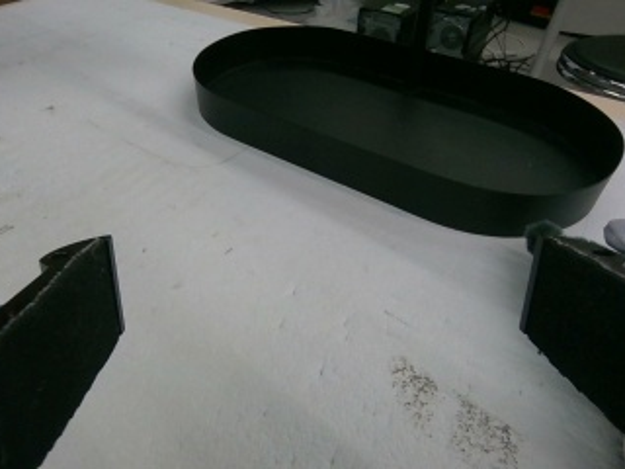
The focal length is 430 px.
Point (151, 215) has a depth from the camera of 9 in.
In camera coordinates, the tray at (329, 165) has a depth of 10 in.
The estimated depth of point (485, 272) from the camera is 9 in.
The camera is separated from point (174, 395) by 6 in.
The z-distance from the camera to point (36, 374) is 2 in.
